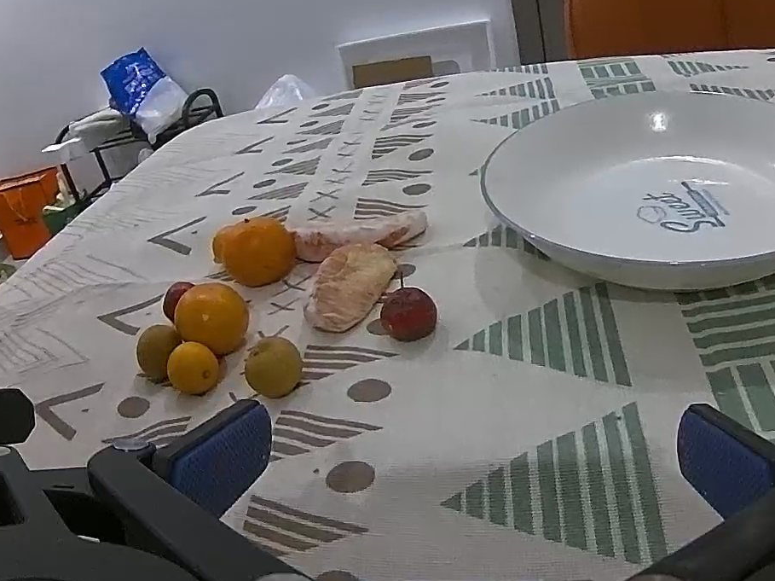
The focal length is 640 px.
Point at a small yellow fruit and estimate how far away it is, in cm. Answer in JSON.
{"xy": [194, 370], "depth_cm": 27.5}
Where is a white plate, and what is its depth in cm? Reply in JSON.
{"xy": [658, 189], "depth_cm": 36.3}
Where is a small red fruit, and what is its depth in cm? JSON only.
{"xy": [407, 312], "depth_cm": 28.7}
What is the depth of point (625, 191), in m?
0.367
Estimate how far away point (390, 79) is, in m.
1.836
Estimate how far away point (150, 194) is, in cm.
52.3
